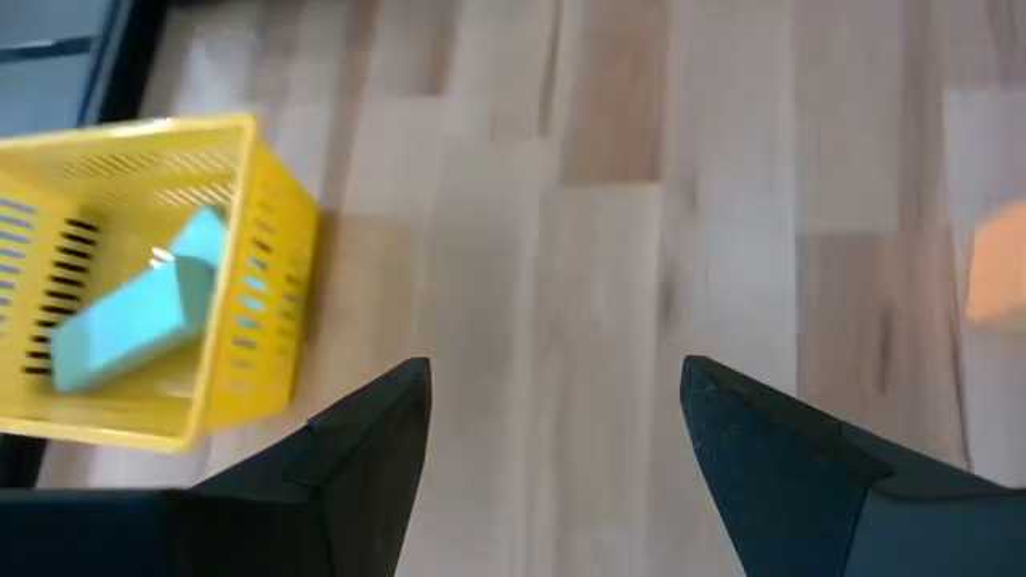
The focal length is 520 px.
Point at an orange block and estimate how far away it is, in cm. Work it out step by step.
Pixel: (996, 310)
Opposite edges: (996, 217), (996, 327)
Size in pixels = 327 − 217 = 110 px
True size ≈ 3.1 cm
Depth = focal length × true size ÷ size in pixels = 520 × 3.1 ÷ 110 = 14.7 cm
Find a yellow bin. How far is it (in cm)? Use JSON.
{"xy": [105, 186], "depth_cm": 23.5}
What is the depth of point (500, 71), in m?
0.22
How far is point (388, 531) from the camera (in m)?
0.08
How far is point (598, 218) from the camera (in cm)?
19.2
